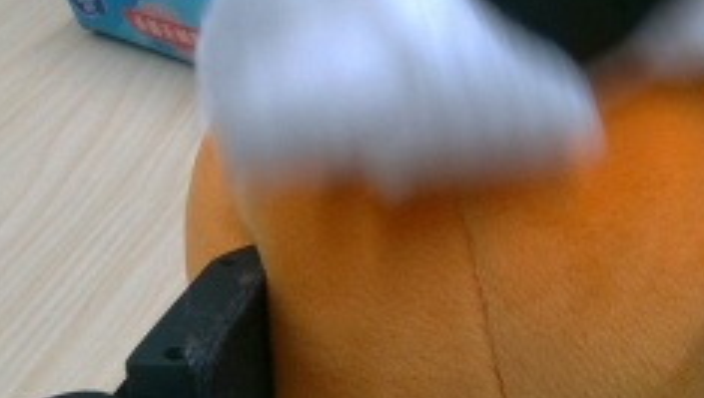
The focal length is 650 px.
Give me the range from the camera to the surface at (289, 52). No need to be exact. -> About 78 mm.
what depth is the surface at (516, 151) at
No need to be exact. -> About 75 mm.
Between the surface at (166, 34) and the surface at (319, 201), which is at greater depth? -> The surface at (166, 34).
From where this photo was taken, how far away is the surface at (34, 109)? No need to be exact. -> About 334 mm.
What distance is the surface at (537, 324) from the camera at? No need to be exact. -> About 74 mm.
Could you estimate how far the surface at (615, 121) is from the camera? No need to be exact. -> About 78 mm.
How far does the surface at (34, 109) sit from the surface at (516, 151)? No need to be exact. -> About 312 mm.
